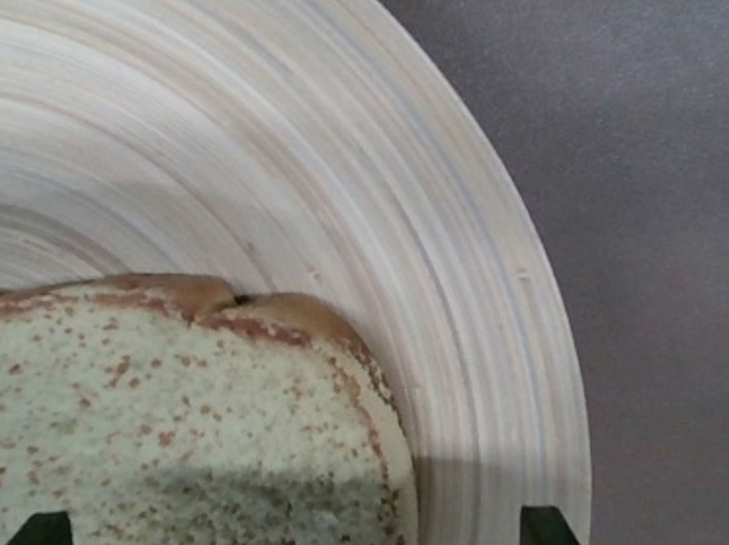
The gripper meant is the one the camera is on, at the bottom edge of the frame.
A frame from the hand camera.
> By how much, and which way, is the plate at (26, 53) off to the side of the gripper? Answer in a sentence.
The side-to-side move that centers the gripper on the plate at (26, 53) is 0.055 m to the left.
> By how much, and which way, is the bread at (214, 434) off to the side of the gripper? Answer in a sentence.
The side-to-side move that centers the gripper on the bread at (214, 434) is 0.019 m to the left.
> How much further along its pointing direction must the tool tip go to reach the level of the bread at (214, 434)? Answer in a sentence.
Ignoring sideways offset, the bread at (214, 434) is ahead of the fingertips along the gripper's axis by 0.007 m.
